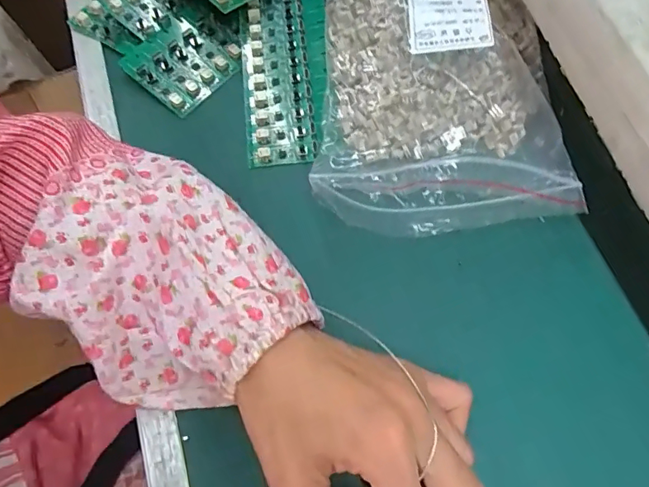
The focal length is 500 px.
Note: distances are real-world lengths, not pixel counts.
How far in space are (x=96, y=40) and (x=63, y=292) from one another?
224mm

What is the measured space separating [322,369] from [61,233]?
0.14 m

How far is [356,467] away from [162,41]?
1.014 feet

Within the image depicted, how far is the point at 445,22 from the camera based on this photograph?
0.31 meters

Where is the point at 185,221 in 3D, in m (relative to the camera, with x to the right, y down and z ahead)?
(-0.067, -0.011, 0.245)

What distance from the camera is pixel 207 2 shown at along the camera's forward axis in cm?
35.8

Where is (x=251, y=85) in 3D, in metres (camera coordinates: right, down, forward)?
(-0.050, -0.109, 0.343)

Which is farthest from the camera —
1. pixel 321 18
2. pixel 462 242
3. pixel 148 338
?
pixel 321 18

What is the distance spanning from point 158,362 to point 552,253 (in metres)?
0.23

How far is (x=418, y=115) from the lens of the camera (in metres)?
0.33

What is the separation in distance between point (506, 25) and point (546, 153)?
0.302ft

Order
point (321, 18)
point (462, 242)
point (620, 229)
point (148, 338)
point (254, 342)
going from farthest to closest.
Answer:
point (321, 18), point (620, 229), point (462, 242), point (148, 338), point (254, 342)

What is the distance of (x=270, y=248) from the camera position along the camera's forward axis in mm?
262

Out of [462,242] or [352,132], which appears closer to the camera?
[462,242]

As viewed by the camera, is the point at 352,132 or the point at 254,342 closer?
the point at 254,342

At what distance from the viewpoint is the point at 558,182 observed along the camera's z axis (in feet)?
0.96

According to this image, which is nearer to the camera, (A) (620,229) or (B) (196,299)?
(B) (196,299)

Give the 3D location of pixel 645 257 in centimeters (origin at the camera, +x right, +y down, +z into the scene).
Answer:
(21.3, 0.9, 32.8)

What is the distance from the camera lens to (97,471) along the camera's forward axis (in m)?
0.39

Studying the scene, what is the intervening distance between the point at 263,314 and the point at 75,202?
0.11 metres

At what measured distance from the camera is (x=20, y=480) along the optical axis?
381 mm

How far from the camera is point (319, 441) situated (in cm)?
21.1

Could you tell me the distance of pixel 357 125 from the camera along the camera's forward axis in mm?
327
